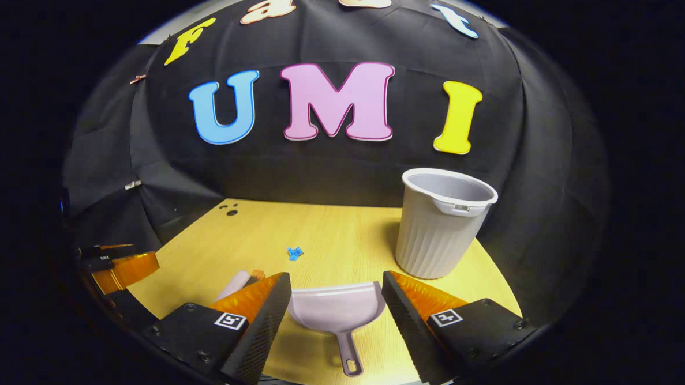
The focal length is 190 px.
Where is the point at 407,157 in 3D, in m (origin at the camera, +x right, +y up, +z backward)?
(0.258, 0.156, -0.685)

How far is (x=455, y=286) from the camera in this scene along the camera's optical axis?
0.347m

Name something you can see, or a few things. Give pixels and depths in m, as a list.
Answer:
- pale pink dustpan [336, 309]: 0.315 m
- ribbed grey garbage bin [440, 225]: 0.315 m

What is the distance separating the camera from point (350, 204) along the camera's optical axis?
0.794 metres

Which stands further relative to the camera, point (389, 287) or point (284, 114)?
point (284, 114)

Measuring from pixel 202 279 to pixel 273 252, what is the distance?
238 mm

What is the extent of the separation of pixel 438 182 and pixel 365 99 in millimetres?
405

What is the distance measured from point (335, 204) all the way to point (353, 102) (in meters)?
0.476

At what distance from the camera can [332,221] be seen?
0.682 meters

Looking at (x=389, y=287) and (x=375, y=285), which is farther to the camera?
(x=375, y=285)

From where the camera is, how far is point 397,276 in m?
0.130

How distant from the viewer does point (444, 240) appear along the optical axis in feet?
1.056

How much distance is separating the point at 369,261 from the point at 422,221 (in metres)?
0.216

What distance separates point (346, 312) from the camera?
0.308 meters

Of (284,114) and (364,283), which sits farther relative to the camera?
(284,114)

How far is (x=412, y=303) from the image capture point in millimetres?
87

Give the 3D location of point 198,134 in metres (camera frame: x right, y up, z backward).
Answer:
(-0.631, 0.297, -0.594)

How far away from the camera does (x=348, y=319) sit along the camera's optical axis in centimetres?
28.9
